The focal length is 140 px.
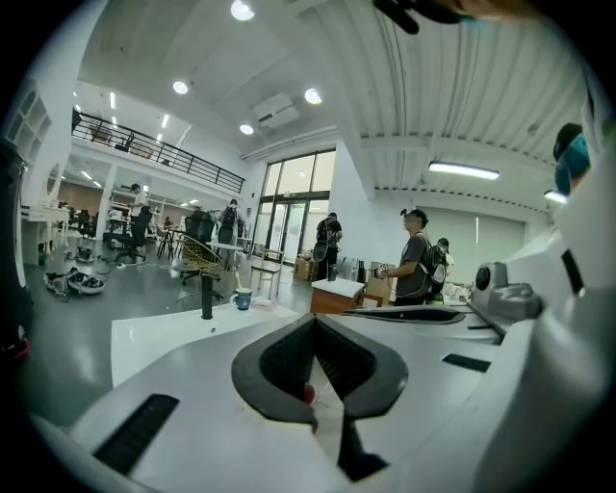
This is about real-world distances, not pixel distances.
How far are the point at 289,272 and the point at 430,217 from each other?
381.7cm

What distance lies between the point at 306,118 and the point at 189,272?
497.0 centimetres

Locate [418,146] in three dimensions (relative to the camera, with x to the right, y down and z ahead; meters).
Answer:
(1.440, -1.321, 1.471)

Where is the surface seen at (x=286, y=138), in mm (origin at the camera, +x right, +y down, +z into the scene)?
(-841, -3654, 4288)

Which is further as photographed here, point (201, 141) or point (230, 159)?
point (230, 159)

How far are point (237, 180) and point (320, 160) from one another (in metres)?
3.427

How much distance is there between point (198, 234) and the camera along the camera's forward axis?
6.366 feet

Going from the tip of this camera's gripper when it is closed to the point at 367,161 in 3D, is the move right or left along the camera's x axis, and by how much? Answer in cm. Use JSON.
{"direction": "right", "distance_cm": 94.1}

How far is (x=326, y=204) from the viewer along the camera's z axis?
4162 mm

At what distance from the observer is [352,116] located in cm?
136.4

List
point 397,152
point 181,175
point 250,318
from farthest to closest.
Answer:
point 181,175 → point 397,152 → point 250,318

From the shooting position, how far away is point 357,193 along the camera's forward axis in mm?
3569

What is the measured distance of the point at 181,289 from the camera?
56.82 inches

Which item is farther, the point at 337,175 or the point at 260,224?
the point at 260,224

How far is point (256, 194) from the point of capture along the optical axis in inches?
207.90

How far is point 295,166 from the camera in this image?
15.898 feet

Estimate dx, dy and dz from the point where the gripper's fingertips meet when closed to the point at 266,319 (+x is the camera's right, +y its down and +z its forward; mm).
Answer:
(-206, 275, 477)

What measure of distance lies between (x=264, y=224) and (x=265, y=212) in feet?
1.547

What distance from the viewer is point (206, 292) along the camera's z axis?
0.447 meters

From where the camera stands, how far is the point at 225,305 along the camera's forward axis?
581mm

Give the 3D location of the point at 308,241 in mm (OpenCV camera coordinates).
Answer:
(-73, -113, 4298)

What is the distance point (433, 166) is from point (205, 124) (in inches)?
252.24

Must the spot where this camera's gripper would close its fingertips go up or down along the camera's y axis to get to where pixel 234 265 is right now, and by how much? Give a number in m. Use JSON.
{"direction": "down", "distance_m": 0.382}

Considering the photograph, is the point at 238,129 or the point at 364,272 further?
the point at 238,129

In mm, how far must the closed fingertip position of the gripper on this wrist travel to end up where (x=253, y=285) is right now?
2204

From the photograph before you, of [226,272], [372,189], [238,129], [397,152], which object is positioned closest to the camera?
[397,152]

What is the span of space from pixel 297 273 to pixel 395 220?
8.786ft
